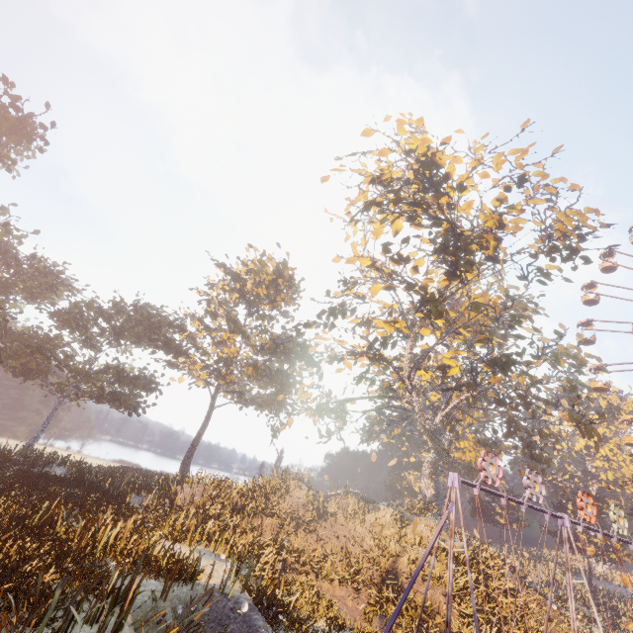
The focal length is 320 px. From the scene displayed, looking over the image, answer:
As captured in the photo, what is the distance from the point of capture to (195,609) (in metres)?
8.89

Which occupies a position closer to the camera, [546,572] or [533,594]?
[533,594]

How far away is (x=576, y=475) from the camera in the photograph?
65.1 metres

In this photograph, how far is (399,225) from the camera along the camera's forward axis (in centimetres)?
2091

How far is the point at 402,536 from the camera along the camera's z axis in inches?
731

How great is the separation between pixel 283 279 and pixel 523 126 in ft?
111

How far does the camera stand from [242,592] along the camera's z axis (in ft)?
36.3

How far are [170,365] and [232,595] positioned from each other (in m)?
33.2

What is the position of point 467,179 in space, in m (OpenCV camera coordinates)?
(8.86, -8.05, 18.59)

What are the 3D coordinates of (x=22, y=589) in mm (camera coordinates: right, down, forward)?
(-6134, 5701, 6598)

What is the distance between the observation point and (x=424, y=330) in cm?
2411

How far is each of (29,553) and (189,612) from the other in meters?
4.62

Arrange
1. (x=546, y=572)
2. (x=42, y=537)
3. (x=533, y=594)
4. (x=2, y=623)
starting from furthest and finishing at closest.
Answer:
(x=546, y=572)
(x=533, y=594)
(x=42, y=537)
(x=2, y=623)

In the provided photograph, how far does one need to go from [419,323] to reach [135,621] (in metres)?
23.8

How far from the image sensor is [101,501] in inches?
634

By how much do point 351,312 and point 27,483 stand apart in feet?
61.9

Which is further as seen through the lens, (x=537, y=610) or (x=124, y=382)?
(x=124, y=382)

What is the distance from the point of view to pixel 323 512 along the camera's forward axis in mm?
21844

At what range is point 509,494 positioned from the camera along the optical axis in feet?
174

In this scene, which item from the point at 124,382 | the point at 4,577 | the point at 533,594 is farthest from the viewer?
the point at 124,382

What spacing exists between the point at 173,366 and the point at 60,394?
12.5 m

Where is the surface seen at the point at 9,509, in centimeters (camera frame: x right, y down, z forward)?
(-1088, 685, 1121)
